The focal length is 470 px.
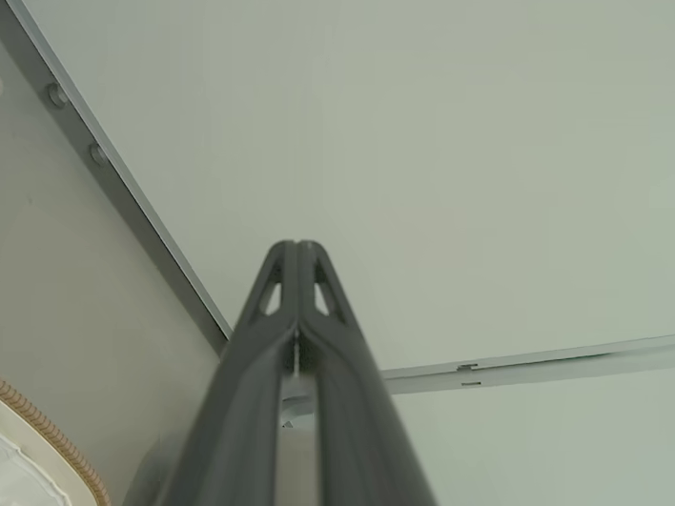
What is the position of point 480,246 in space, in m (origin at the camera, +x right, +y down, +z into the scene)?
(0.211, -0.011, 0.711)

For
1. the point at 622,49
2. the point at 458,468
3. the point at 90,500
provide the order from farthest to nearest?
the point at 458,468
the point at 622,49
the point at 90,500

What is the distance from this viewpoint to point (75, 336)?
60.3 cm

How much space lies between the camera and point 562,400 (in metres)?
0.917

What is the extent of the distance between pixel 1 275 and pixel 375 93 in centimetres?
50.6

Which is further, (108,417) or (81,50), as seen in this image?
(108,417)

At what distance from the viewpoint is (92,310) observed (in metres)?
0.640

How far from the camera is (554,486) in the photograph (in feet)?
3.684

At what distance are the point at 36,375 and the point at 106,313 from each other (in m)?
0.148

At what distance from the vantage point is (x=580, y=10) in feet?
1.596

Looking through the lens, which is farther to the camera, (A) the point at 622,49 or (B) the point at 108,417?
(B) the point at 108,417

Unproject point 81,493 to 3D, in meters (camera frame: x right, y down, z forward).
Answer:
(-0.243, 0.231, 0.420)

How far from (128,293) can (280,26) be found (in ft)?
1.566

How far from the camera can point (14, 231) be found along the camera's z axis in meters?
0.535

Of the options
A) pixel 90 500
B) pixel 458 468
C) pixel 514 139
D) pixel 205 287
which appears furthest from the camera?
pixel 458 468

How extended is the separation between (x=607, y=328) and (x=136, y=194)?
781 millimetres

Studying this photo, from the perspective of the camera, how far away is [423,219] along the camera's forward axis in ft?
2.248

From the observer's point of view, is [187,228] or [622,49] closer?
[622,49]

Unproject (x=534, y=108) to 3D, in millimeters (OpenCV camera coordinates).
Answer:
(233, -172, 563)

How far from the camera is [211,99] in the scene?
58.0 centimetres

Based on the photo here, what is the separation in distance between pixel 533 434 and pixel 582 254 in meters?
0.471

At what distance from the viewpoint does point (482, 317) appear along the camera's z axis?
806 mm

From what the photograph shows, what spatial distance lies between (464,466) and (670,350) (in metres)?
0.508
